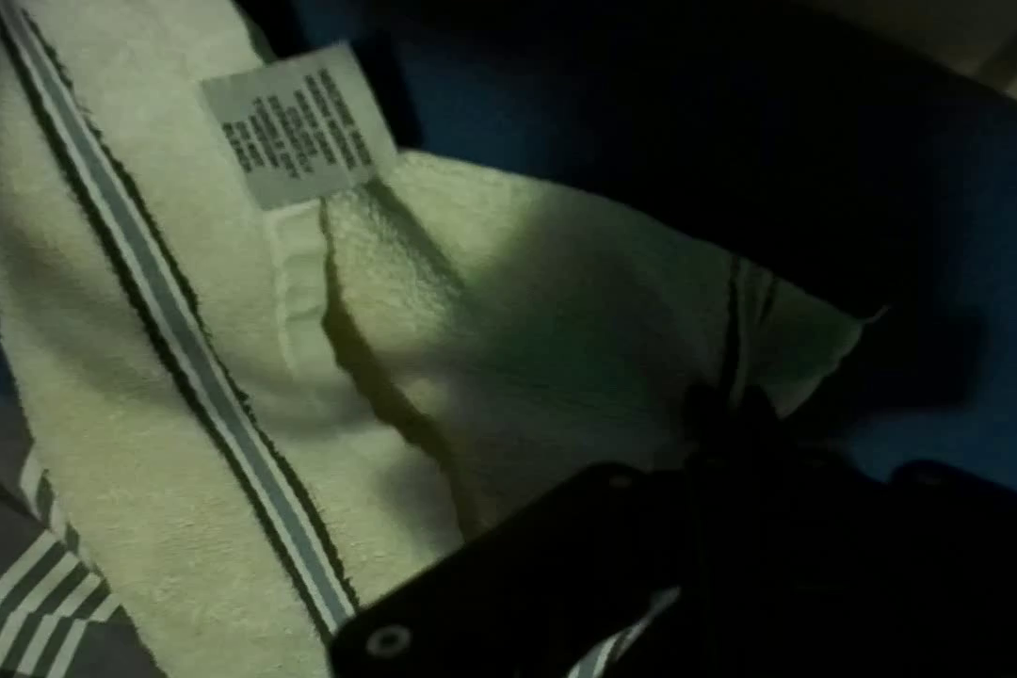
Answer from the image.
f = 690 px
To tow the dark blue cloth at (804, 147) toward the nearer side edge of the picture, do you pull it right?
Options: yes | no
yes

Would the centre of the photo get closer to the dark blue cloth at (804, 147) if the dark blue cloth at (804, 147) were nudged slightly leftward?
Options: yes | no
yes

